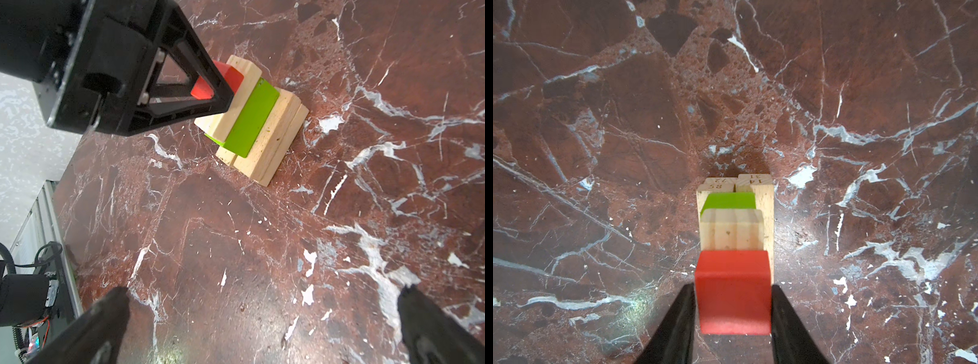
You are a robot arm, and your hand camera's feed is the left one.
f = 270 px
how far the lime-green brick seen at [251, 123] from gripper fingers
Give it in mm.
143 mm
